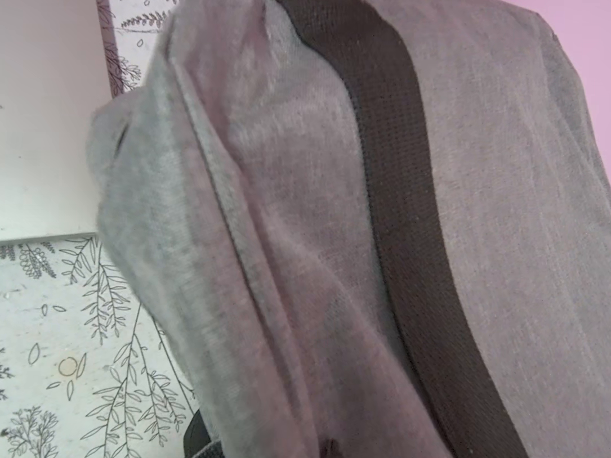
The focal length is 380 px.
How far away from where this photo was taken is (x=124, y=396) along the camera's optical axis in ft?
0.565

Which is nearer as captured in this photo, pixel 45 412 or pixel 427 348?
pixel 427 348

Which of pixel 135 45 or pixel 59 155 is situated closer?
pixel 59 155

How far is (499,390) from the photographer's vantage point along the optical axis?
0.144 metres

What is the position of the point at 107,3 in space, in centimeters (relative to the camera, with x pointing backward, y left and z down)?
(-22.2, 11.0, -11.6)

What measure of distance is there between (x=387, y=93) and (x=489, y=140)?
0.214 ft

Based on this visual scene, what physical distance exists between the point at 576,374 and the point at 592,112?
1.079ft

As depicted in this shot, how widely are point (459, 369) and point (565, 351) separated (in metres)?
0.078

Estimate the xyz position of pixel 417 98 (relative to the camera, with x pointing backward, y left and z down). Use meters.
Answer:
(-0.151, -0.043, -0.046)

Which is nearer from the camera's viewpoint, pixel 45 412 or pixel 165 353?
pixel 45 412

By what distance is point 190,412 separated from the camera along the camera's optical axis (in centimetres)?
18.4

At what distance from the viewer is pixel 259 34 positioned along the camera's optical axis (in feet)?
0.393

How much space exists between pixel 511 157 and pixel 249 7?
0.136 meters

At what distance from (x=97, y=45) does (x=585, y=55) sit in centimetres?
44.3

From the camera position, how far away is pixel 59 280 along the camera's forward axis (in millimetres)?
173

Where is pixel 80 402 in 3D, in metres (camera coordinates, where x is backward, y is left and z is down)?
(-0.163, 0.101, 0.073)

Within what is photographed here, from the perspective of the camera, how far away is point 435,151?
15.4cm

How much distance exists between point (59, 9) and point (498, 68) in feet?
0.713

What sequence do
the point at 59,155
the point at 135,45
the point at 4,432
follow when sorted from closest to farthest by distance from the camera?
the point at 4,432 → the point at 59,155 → the point at 135,45

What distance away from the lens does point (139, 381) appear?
0.177 metres

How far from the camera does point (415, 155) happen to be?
14.5 cm

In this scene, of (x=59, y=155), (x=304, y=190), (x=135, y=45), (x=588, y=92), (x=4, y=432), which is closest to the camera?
(x=304, y=190)

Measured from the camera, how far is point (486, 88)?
183 millimetres
